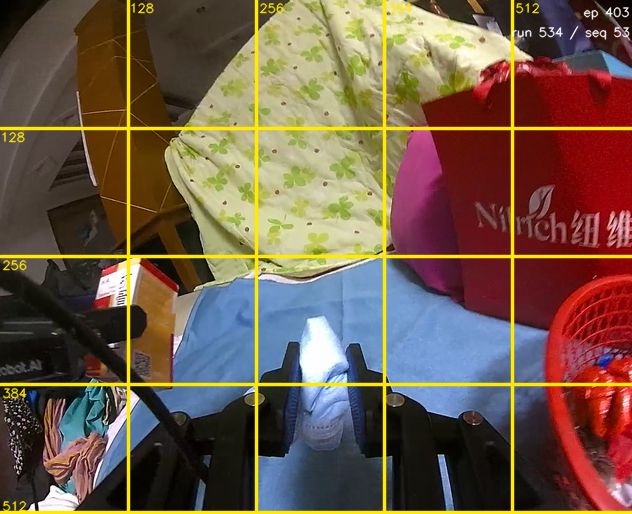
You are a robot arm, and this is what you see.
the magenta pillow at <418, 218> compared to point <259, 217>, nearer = magenta pillow at <418, 218>
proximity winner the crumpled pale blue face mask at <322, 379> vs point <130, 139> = crumpled pale blue face mask at <322, 379>
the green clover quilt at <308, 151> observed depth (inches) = 40
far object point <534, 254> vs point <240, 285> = point <240, 285>
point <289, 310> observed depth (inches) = 25
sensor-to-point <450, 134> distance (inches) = 10
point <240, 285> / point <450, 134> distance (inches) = 28
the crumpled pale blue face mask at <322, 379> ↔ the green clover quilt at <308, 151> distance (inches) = 40
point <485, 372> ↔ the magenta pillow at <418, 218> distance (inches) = 12
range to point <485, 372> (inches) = 10
